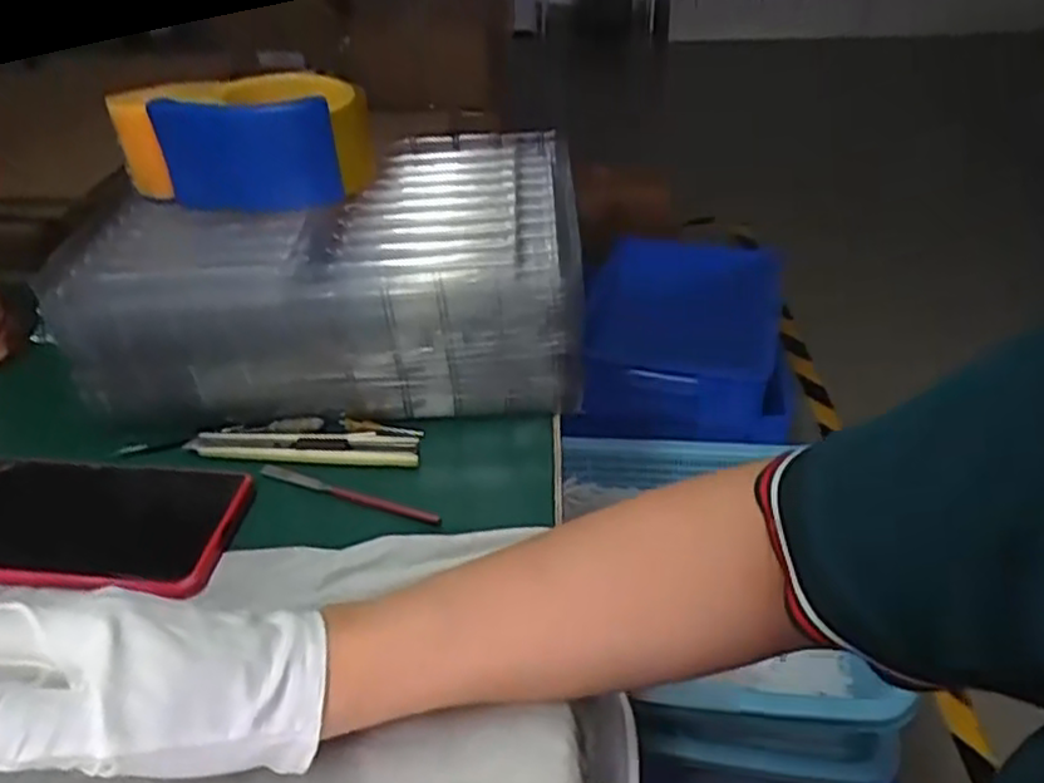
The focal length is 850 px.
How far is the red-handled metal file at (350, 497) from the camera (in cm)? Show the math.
Opposite edges: (261, 468), (440, 522)
Real size ≈ 9.8 cm
Size in pixels = √((440 - 261)² + (522 - 468)²) = 187 px
Distance from the camera = focal length × real size / size in pixels = 850 × 9.8 / 187 = 44.5 cm
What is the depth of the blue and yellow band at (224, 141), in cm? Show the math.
Opposite edges: (124, 158), (371, 132)
Real size ≈ 14.6 cm
Size in pixels = √((371 - 124)² + (158 - 132)²) = 248 px
Distance from the camera = focal length × real size / size in pixels = 850 × 14.6 / 248 = 50.0 cm
